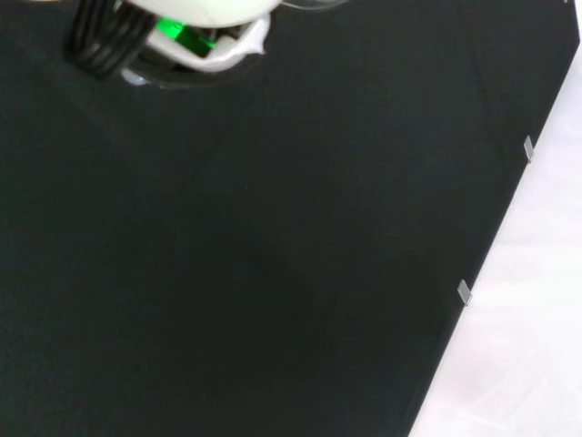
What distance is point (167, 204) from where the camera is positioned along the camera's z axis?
0.384 metres

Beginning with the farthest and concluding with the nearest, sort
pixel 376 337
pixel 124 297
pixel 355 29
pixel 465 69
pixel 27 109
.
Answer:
pixel 465 69 > pixel 376 337 > pixel 355 29 > pixel 124 297 > pixel 27 109

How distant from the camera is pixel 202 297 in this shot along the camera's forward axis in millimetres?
421

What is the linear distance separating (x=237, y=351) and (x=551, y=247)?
516mm

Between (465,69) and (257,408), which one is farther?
(465,69)

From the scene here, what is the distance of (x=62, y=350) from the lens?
1.127 ft

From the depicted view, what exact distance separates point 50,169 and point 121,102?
0.060 meters

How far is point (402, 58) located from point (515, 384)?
0.416 m

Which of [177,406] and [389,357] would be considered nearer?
[177,406]

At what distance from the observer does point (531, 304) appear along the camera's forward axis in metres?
0.739

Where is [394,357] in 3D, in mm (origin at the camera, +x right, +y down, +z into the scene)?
(120, 164, 664)

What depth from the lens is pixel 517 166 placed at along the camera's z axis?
0.861m

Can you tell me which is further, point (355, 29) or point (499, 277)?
point (499, 277)

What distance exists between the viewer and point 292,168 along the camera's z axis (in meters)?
0.474

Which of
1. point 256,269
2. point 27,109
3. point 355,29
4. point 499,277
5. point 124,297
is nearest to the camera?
point 27,109

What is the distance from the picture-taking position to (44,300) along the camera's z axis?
0.330m

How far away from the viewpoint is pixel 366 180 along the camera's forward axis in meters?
0.560

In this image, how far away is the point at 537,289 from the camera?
74.8 cm

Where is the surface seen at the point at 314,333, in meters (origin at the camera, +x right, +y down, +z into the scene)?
(0.020, 0.111, 0.536)

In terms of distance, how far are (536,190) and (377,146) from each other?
1.300 feet

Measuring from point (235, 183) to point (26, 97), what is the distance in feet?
0.539

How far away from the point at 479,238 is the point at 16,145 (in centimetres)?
64.9

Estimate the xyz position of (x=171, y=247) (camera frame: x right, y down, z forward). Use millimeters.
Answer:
(-86, 20, 393)
